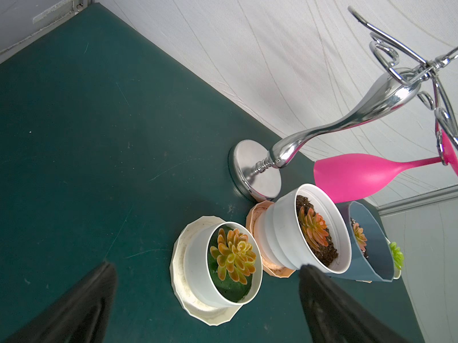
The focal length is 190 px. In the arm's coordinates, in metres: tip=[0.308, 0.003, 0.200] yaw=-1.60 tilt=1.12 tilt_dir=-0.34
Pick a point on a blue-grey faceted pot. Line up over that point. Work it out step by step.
Blue-grey faceted pot: at (360, 272)
Going straight down, the gripper lands at: (123, 287)
Error right in the image: about 0.366 m
Error up in the image: about 0.023 m
Image right, in the arm's axes = (cos(yaw), sin(yaw)) = (cos(-1.60), sin(-1.60)) = (-0.029, -1.000)
Image up, in the arm's axes = (-sin(yaw), cos(yaw)) = (1.000, -0.029)
Move = error right * image right + error up * image up = 0.366 * (-0.029, -1.000) + 0.023 * (1.000, -0.029) = (0.012, -0.367) m
New position = tip + move = (0.308, 0.003) + (0.012, -0.367) = (0.320, -0.364) m
Length of the move = sqrt(0.012^2 + (-0.367)^2) = 0.367 m
Lined up already (within 0.02 m)? 0.367 >= 0.02, so no
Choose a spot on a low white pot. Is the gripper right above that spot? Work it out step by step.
Low white pot: at (283, 245)
Going straight down, the gripper lands at: (123, 287)
Error right in the image: about 0.208 m
Error up in the image: about 0.051 m
Image right, in the arm's axes = (cos(yaw), sin(yaw)) = (cos(-1.60), sin(-1.60)) = (-0.029, -1.000)
Image up, in the arm's axes = (-sin(yaw), cos(yaw)) = (1.000, -0.029)
Move = error right * image right + error up * image up = 0.208 * (-0.029, -1.000) + 0.051 * (1.000, -0.029) = (0.045, -0.209) m
New position = tip + move = (0.308, 0.003) + (0.045, -0.209) = (0.353, -0.206) m
Length of the move = sqrt(0.045^2 + (-0.209)^2) = 0.214 m
Lined up (within 0.02 m)? 0.214 >= 0.02, so no
